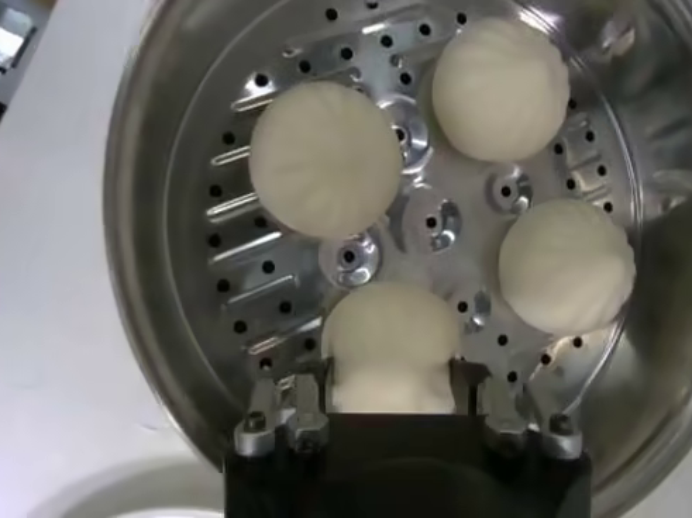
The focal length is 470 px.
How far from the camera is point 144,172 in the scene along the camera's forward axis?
184 mm

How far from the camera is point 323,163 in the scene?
8.48 inches

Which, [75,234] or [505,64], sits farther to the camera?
[75,234]

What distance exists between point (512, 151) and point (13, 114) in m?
0.362

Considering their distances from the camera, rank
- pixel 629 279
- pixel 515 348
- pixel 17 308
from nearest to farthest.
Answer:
pixel 629 279
pixel 515 348
pixel 17 308

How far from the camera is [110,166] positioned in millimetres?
169

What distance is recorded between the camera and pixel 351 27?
0.256 m

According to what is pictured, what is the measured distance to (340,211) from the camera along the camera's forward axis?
224 millimetres

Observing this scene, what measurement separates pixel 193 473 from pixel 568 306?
0.312m

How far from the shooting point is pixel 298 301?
0.249 meters

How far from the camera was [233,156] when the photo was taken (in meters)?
0.241

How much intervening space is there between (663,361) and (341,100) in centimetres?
21.2

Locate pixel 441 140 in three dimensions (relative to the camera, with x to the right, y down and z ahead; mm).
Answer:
(55, -68, 264)

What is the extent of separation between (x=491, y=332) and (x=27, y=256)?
0.340 m

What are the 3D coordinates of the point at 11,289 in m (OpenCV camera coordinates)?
(-0.249, 0.023, 0.360)

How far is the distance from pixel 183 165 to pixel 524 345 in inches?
8.35

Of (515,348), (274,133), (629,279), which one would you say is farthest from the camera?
(515,348)

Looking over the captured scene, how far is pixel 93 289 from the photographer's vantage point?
36.9 cm

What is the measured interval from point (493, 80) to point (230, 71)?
13.4 centimetres

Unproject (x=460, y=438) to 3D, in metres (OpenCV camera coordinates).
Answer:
(0.037, 0.058, 0.149)

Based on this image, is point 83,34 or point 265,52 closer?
point 265,52

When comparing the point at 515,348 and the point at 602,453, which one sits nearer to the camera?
the point at 602,453

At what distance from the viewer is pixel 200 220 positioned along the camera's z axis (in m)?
0.235
